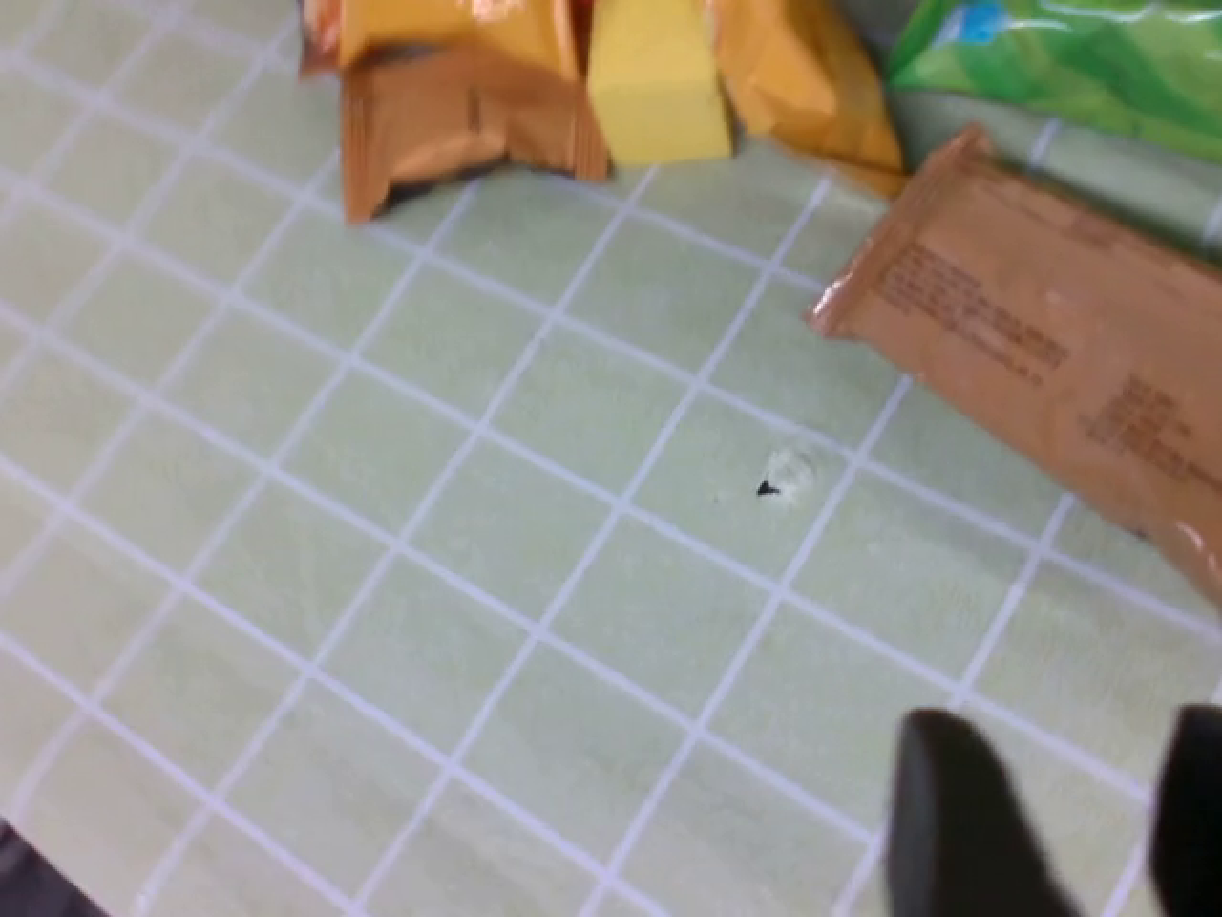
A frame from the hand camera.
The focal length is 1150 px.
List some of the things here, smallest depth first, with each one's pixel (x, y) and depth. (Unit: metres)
- brown snack bar: [1081, 342], 0.254 m
- orange candy wrapper: [797, 73], 0.277 m
- green snack wrapper: [1152, 71], 0.279 m
- yellow block: [653, 88], 0.310 m
- brown snack bar: [445, 113], 0.335 m

